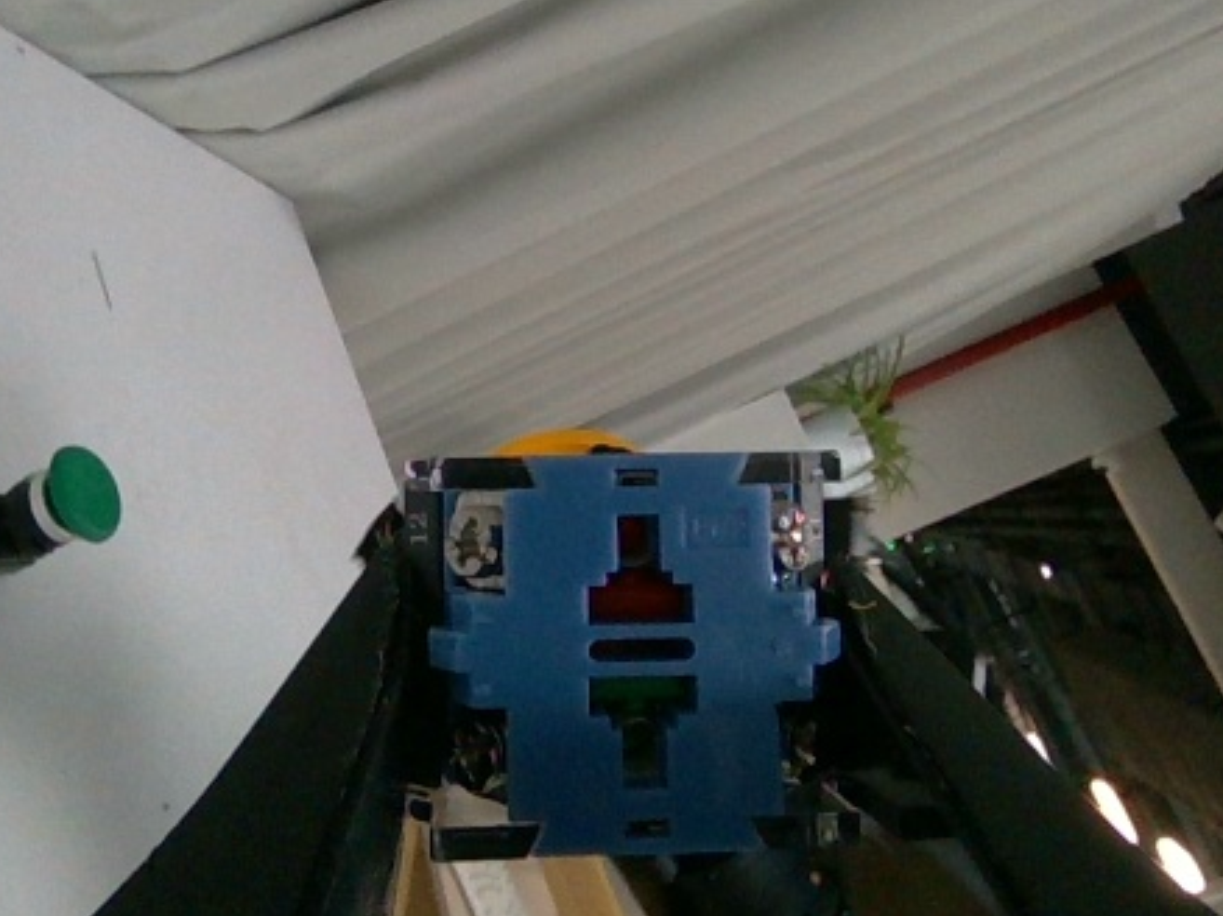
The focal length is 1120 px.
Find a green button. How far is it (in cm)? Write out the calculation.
Pixel: (82, 484)
Edge pixels: (82, 448), (82, 537)
Span in the image = 537 - 448 = 89 px
Actual span: about 3.3 cm
Depth = focal length * actual span / span in the image = 1120 * 3.3 / 89 = 41.5 cm
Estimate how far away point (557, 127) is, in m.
0.971
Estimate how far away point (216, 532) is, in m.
0.627
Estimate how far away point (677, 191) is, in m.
1.080
